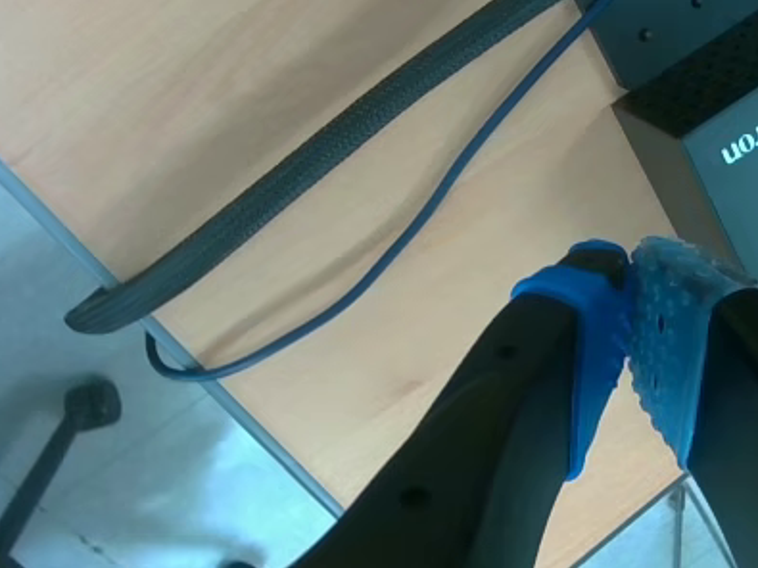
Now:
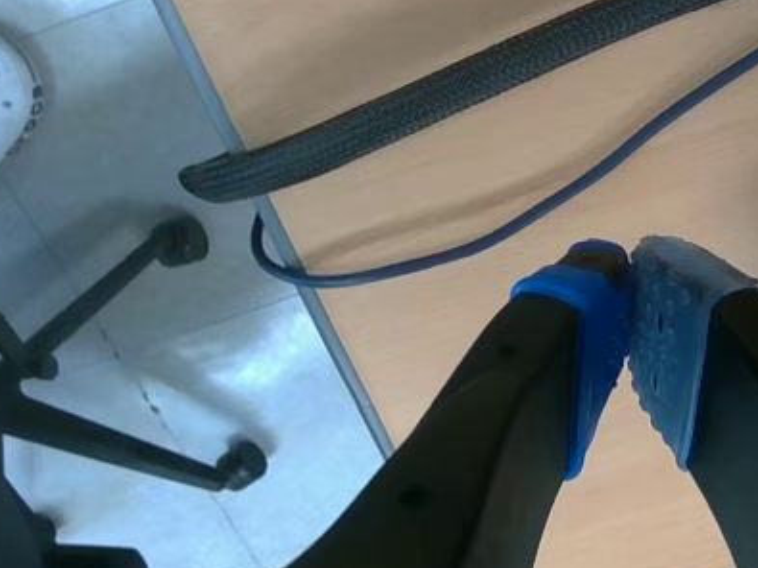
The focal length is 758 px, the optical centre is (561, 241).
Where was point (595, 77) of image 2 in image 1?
[399, 141]
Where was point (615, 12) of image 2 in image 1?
[393, 90]
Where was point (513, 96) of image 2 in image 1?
[336, 175]
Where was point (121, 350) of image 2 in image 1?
[45, 504]
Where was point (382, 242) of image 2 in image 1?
[263, 324]
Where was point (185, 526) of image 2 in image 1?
out of view
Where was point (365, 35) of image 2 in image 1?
[196, 160]
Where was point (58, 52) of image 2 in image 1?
out of view
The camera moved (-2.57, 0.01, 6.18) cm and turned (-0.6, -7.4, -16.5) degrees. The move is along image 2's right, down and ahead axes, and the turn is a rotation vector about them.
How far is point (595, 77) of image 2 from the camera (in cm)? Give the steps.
In image 1: (399, 141)
Lens distortion: small
Corrected for the turn = (399, 141) rotated by (0.6, 7.4, 16.5) degrees = (533, 107)
Parallax in x = 533 - 595 = -62 px
Pixels from centre = 533 - 561 = -28 px
Depth = (focal length * move right - pixels from centre * move ahead) / parallax = (758 * (-2.57) - (-28) * 6.18) / (-62) = (-1948.06 - (-173.04)) / (-62) = -1775.02 / (-62) = 28.6 cm
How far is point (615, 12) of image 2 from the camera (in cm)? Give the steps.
In image 1: (393, 90)
Lens distortion: small
Corrected for the turn = (393, 90) rotated by (0.6, 7.4, 16.5) degrees = (542, 57)
Parallax in x = 542 - 615 = -73 px
Pixels from centre = 542 - 561 = -19 px
Depth = (focal length * move right - pixels from centre * move ahead) / parallax = (758 * (-2.57) - (-19) * 6.18) / (-73) = (-1948.06 - (-117.42)) / (-73) = -1830.64 / (-73) = 25.1 cm
